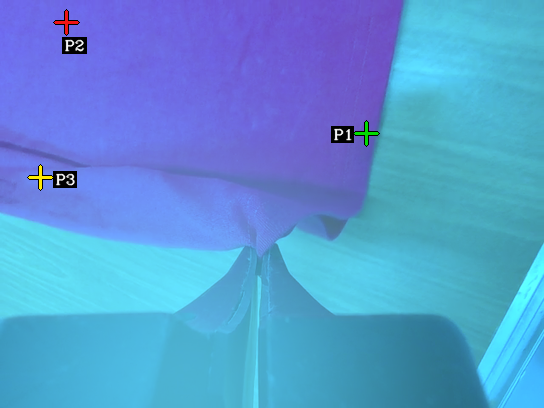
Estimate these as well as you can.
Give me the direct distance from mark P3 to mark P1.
24.8 centimetres
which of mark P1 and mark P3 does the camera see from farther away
Mark P3
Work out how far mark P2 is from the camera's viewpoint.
24.7 centimetres
